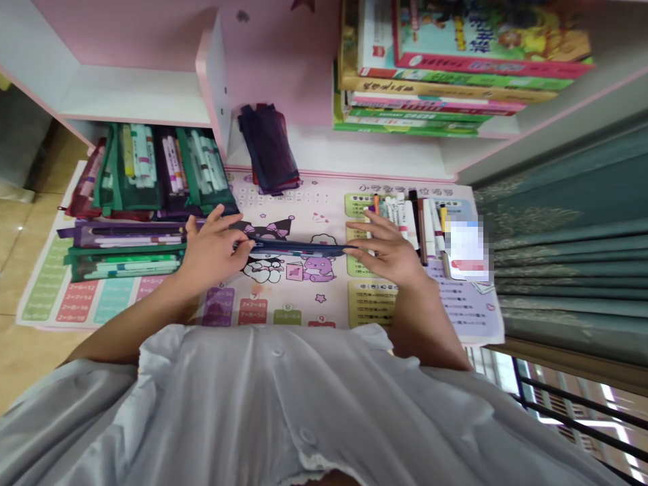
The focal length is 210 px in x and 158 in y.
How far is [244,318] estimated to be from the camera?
0.33m

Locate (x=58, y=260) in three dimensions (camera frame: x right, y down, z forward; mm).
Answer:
(-439, 39, 241)

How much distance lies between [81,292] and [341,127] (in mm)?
541

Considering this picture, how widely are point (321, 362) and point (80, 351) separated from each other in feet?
0.94

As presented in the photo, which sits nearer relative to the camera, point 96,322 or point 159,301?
point 159,301

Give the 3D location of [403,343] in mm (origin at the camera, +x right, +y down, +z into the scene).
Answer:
(111, 199, 358)

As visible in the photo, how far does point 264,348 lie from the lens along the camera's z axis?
20.8 cm

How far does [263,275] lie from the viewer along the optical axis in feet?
1.17

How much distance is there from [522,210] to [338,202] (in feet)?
3.22

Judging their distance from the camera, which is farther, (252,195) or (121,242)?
(252,195)

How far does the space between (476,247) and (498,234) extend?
2.649 ft

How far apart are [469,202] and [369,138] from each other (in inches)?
10.92

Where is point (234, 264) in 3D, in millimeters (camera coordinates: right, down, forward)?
(-107, 34, 236)

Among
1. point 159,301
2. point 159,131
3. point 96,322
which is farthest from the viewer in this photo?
point 159,131

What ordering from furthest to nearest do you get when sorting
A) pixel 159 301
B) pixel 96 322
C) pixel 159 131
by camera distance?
1. pixel 159 131
2. pixel 96 322
3. pixel 159 301

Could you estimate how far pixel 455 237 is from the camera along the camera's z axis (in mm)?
474

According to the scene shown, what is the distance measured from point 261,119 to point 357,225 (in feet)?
1.12

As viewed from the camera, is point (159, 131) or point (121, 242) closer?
point (121, 242)

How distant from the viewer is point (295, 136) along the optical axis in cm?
45.9

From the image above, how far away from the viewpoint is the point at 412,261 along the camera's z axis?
1.094 ft

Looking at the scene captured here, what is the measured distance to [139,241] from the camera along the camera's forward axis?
0.28m

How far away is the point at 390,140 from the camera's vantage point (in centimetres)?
53.7

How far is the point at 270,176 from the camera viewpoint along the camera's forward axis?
1.252ft
